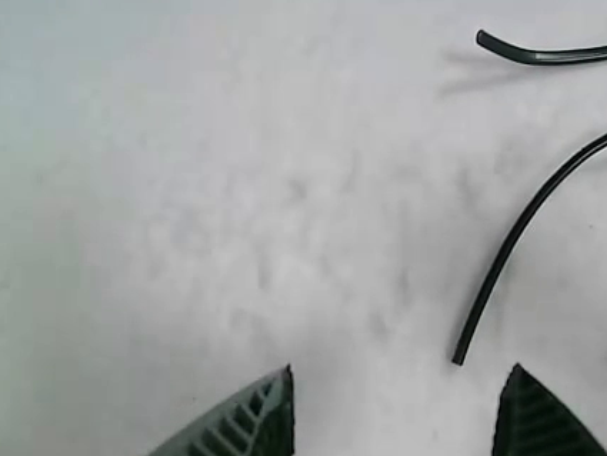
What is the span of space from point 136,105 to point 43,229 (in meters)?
0.050

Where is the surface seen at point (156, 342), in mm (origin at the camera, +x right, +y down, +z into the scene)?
(-42, 33, 184)

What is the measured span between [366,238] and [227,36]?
86 millimetres

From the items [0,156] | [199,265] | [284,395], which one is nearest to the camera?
[284,395]

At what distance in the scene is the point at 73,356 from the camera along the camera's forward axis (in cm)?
18.6

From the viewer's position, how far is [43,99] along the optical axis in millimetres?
223

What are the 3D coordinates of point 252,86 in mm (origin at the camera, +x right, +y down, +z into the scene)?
(-17, -46, 213)

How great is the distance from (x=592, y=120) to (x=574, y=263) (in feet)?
0.148

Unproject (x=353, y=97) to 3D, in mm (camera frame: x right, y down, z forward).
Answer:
(16, -41, 206)

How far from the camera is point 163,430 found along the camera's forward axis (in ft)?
0.571

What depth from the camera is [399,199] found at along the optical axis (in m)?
0.191

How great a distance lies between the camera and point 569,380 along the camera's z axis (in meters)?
0.165

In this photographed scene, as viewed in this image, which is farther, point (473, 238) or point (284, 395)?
point (473, 238)

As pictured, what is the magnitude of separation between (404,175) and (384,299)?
39 millimetres

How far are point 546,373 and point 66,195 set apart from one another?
0.498 feet

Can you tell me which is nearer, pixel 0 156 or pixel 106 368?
pixel 106 368

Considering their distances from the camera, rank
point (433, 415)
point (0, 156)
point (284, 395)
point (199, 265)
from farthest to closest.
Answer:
1. point (0, 156)
2. point (199, 265)
3. point (433, 415)
4. point (284, 395)

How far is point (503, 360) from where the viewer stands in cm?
16.9

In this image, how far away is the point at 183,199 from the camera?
7.92 inches

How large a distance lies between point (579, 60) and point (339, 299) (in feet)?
0.339

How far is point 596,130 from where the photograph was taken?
191 millimetres

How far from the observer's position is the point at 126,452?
17.3cm

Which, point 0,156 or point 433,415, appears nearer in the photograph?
point 433,415
